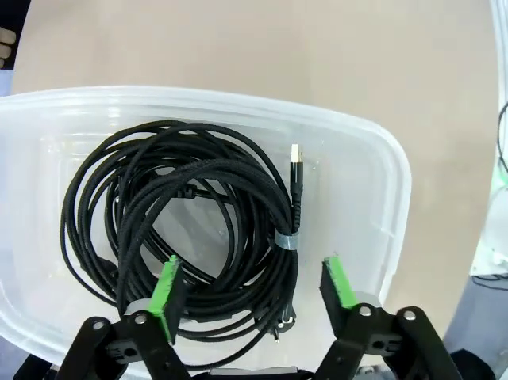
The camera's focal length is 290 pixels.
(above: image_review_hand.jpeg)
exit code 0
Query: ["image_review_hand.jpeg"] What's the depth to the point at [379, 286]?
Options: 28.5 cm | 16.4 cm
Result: 16.4 cm
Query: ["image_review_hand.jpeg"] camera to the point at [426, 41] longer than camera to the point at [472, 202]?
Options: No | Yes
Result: No
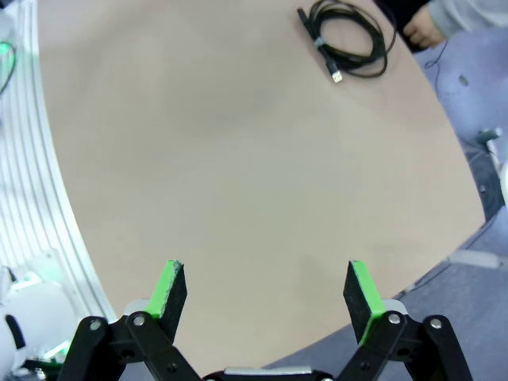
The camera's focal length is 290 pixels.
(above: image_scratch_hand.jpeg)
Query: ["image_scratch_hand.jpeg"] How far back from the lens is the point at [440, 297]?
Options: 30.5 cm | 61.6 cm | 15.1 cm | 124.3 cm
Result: 124.3 cm
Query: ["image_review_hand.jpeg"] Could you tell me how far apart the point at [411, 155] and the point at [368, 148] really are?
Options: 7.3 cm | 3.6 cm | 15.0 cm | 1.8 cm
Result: 15.0 cm
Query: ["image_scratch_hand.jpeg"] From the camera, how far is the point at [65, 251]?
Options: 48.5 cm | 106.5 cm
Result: 48.5 cm
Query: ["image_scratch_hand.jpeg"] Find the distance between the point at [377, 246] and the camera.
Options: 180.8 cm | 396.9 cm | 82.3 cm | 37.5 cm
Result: 37.5 cm
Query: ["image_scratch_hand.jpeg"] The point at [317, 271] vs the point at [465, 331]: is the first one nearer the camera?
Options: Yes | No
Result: Yes
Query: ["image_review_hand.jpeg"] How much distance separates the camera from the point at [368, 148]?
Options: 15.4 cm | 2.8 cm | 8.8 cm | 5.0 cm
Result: 15.4 cm
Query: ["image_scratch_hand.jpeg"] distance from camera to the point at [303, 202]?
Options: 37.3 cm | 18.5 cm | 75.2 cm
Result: 37.3 cm
